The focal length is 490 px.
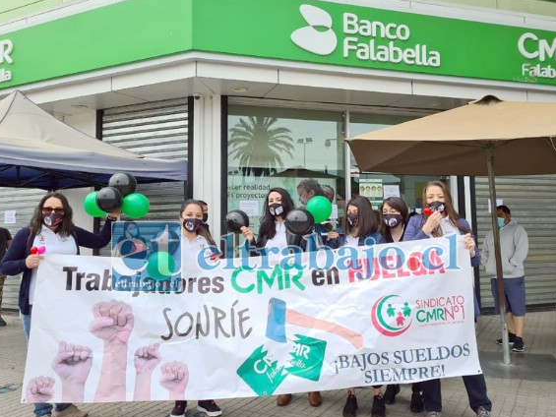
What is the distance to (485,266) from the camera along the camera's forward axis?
6.42 m

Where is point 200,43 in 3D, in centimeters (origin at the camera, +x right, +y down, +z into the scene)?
(-102, -217, 648)

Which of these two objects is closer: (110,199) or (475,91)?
(110,199)

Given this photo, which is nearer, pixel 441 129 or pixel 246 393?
pixel 246 393

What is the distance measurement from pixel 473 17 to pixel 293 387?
6.71 metres

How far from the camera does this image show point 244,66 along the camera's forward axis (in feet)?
22.6

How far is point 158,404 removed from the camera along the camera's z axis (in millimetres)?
4470

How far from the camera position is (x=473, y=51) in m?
7.69

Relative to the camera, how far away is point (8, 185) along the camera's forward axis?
7.34 meters

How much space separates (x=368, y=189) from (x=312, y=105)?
5.71 feet

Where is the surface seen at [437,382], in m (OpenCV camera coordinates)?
(1.24, 1.35, 3.78)

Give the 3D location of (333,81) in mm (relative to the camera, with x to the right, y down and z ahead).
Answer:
(821, -1897, 7269)

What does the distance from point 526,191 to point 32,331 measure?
8609 mm

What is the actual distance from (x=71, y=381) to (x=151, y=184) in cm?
490

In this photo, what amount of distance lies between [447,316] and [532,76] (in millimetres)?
5837

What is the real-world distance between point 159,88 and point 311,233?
13.0ft

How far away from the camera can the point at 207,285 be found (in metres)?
3.82

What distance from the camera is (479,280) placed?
8.67m

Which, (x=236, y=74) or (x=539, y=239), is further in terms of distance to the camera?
(x=539, y=239)

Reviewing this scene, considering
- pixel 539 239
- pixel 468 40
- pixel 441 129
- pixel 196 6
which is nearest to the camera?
pixel 441 129

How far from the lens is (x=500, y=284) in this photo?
5.34 metres

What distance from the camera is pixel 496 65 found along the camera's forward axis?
7767 millimetres

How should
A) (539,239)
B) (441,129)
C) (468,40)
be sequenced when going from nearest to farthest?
(441,129) < (468,40) < (539,239)
